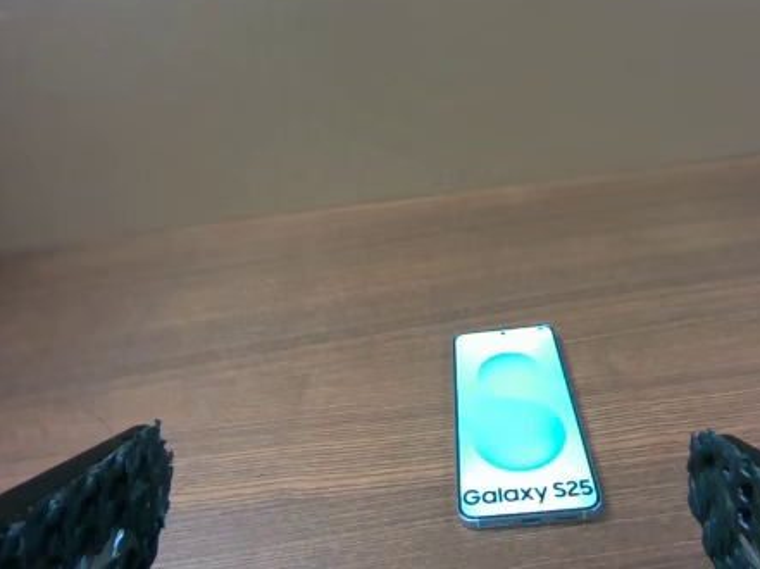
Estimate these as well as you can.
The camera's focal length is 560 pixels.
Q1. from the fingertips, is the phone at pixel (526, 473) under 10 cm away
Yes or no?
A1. No.

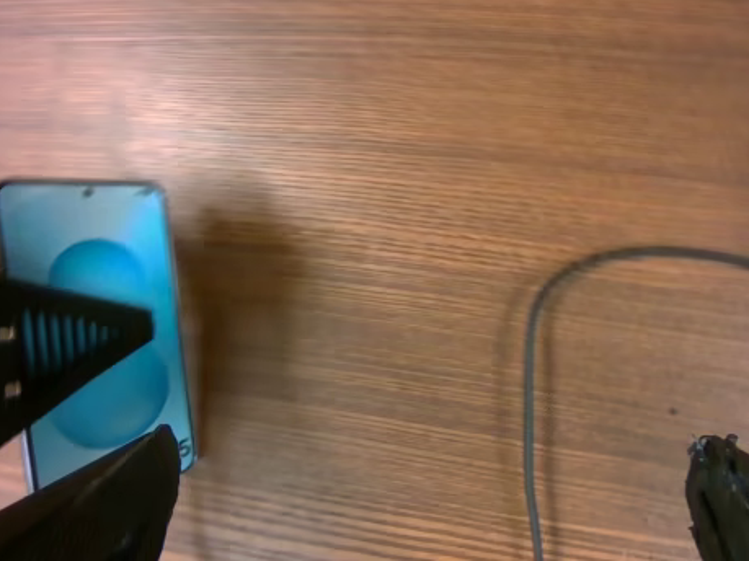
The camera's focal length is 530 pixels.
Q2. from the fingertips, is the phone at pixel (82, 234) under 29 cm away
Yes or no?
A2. Yes.

